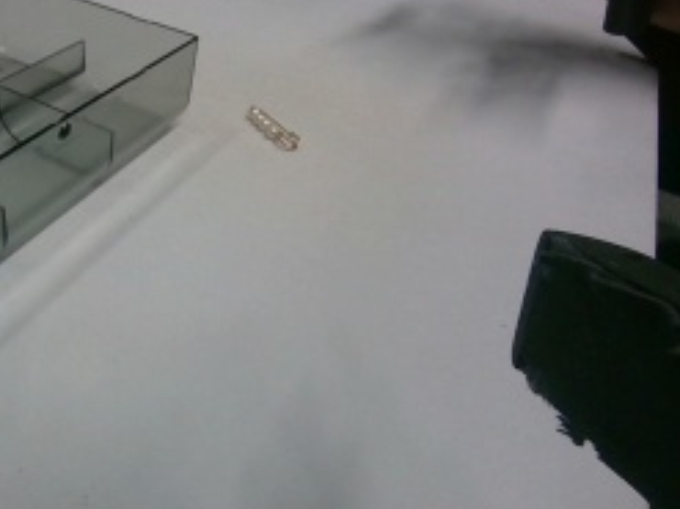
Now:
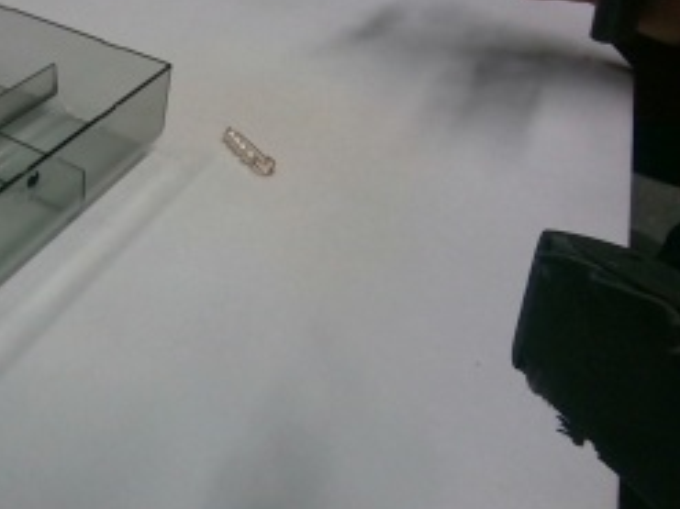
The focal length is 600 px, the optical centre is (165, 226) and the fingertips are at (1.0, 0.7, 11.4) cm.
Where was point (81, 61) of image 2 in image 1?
[109, 38]
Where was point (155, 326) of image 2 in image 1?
[180, 283]
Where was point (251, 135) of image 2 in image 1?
[274, 113]
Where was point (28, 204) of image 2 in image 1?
[57, 167]
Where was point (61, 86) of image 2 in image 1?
[89, 63]
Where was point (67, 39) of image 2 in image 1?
[96, 16]
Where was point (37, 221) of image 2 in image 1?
[64, 183]
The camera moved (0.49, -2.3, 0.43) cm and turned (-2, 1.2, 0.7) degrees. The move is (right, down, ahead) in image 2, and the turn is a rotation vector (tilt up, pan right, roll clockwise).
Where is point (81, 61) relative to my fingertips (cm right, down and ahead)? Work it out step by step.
In image 1: (109, 38)
Lens distortion: small
With the camera's turn undone = (109, 38) rotated by (2, -1.2, -0.7) degrees = (93, 15)
Parallax in y = 15 - 61 = -46 px
Pixels from centre = 15 - 226 = -211 px
Depth = (focal length × move down - pixels from centre × move ahead) / parallax = (600 × (-2.3) - (-211) × 0.43) / (-46) = (-1380 - (-90.73)) / (-46) = -1289.27 / (-46) = 28.0 cm
Right of the camera = (x - centre x) × depth / focal length = (81 - 165) × 28.0 / 600 = -3.9 cm
Down from the camera = (y - centre y) × depth / focal length = (61 - 226) × 28.0 / 600 = -7.7 cm
From the fingertips = (right, down, depth) - fingertips = (-3.9, -7.7, 28.0) - (1.0, 0.7, 11.4) = (-4.9, -8.4, 16.6) cm
Would the fingertips close on that exact spot? no
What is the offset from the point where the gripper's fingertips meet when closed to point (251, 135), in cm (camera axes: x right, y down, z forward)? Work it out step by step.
In image 1: (274, 113)
Lens distortion: small
With the camera's turn undone = (274, 113) rotated by (2, -1.2, -0.7) degrees = (260, 90)
Parallax in y = 90 - 135 = -45 px
Pixels from centre = 90 - 226 = -136 px
Depth = (focal length × move down - pixels from centre × move ahead) / parallax = (600 × (-2.3) - (-136) × 0.43) / (-45) = (-1380 - (-58.48)) / (-45) = -1321.52 / (-45) = 29.4 cm
Right of the camera = (x - centre x) × depth / focal length = (251 - 165) × 29.4 / 600 = 4.2 cm
Down from the camera = (y - centre y) × depth / focal length = (135 - 226) × 29.4 / 600 = -4.5 cm
From the fingertips = (right, down, depth) - fingertips = (4.2, -4.5, 29.4) - (1.0, 0.7, 11.4) = (3.2, -5.2, 18.0) cm
Would the fingertips close on that exact spot? no
